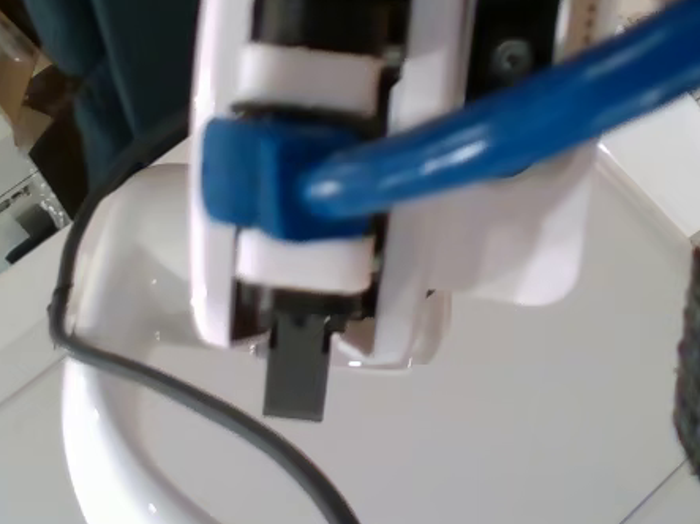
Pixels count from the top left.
The depth of the spot at pixel 512,518 is 1.60 m.
The picture puts the spot at pixel 452,496 at a depth of 1.59 m.
The distance from the camera to the spot at pixel 386,466 is 1.57 m.
The distance between the lens and the spot at pixel 419,499 is 1.58 m.
Of the two, the spot at pixel 648,467 and the spot at pixel 51,406, the one nearest the camera is the spot at pixel 51,406.
The spot at pixel 452,496 lies at a distance from the spot at pixel 648,467 of about 0.35 m.
